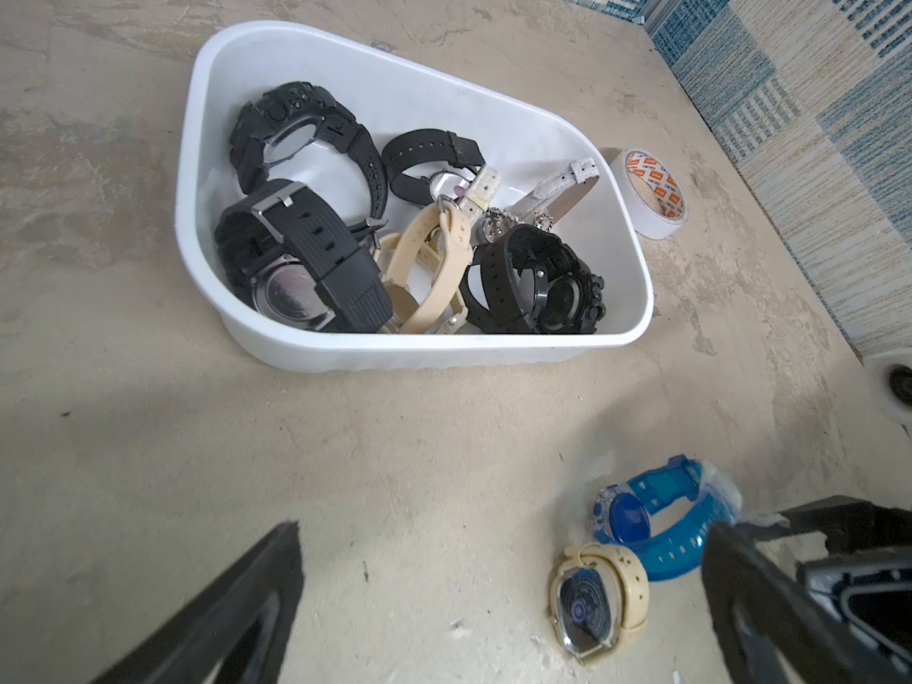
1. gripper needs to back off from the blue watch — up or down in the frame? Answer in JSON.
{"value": "up"}
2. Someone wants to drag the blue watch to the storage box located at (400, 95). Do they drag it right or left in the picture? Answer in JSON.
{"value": "left"}
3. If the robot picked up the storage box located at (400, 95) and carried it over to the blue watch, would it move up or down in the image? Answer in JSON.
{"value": "down"}
